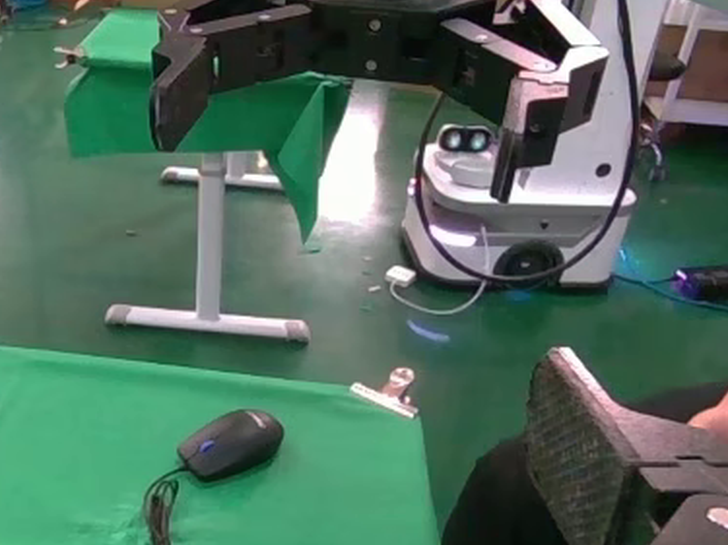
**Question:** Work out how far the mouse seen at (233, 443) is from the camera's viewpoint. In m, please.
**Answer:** 0.82 meters

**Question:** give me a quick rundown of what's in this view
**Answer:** A green cloth-covered surface in the foreground holds a black wired computer mouse, with a metal clip on the cloth's edge. Behind it, on a green floor, are another green-draped table with white legs and a white robot base with a cable hanging in front. Dark gripper parts show at the top and lower right, with part of a person at the right edge.

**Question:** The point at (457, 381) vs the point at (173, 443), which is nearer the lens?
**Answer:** the point at (173, 443)

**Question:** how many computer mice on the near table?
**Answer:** One

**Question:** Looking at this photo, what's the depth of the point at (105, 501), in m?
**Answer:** 0.76 meters

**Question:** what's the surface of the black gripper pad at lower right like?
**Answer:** Textured, with a fine grid-like pattern

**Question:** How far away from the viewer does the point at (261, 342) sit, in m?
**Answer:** 2.44 meters

